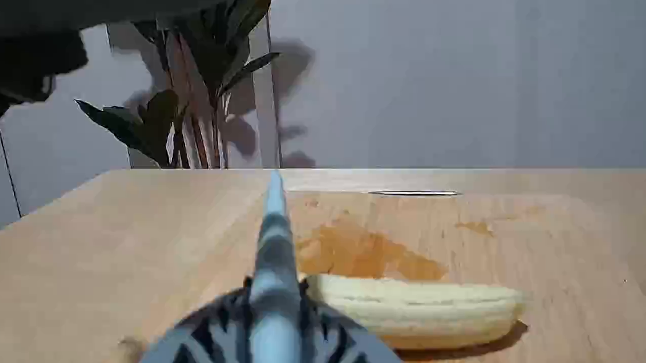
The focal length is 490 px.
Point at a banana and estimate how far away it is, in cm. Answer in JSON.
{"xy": [411, 313], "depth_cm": 20.3}
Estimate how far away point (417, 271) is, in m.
0.280
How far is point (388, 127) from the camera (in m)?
1.625
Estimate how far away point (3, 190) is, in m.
2.139
